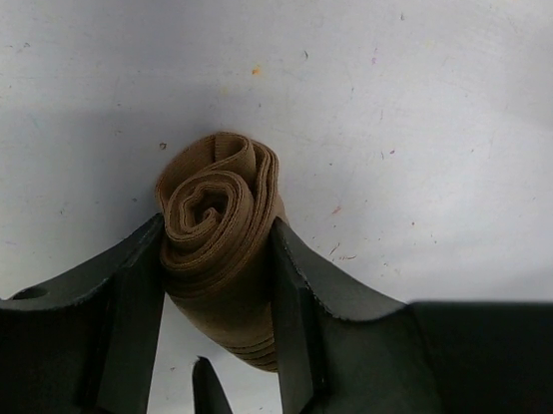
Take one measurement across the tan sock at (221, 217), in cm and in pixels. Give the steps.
Actual span ≈ 8.0 cm
Edges: (221, 133), (221, 345)
Span in the image = 345 - 133 = 212 px
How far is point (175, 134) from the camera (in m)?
0.14
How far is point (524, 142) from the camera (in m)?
0.26
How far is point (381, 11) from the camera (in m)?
0.16
